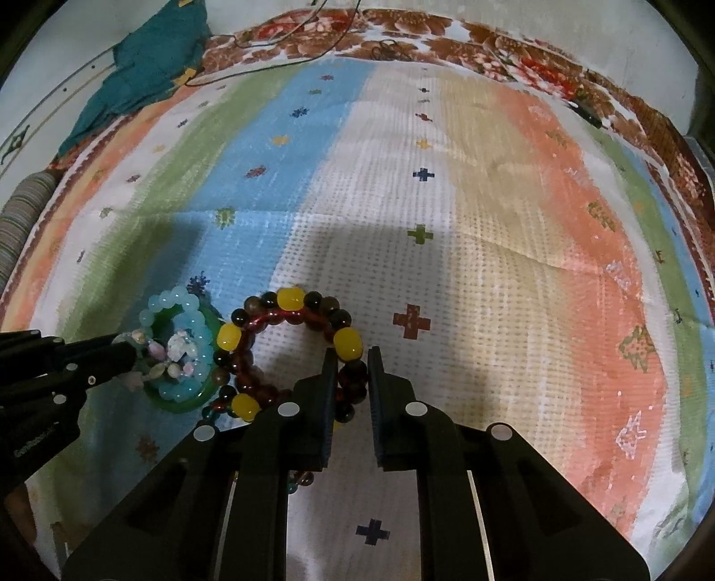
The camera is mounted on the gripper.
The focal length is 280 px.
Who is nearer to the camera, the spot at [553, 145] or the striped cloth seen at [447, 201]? the striped cloth seen at [447, 201]
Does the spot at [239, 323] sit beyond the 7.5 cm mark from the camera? yes
